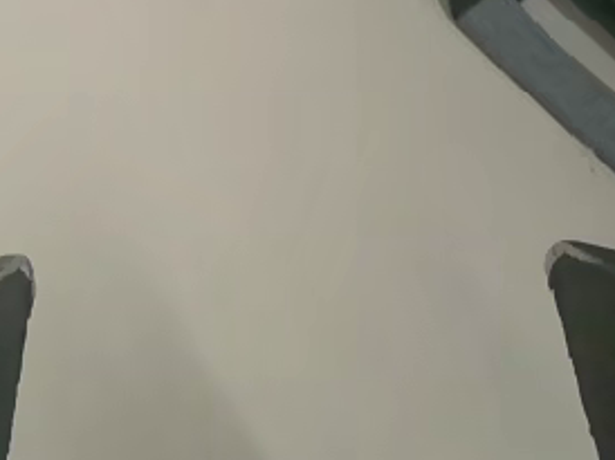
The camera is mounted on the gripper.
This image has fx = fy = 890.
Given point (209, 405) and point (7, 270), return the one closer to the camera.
Point (7, 270).
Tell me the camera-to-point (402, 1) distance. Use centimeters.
26.2cm.
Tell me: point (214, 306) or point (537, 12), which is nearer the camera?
Point (214, 306).
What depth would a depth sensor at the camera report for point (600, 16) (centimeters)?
29.9cm.
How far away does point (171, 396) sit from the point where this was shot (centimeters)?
14.8cm.
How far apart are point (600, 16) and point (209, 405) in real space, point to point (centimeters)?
21.1cm.
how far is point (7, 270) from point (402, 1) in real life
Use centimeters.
19.4cm.
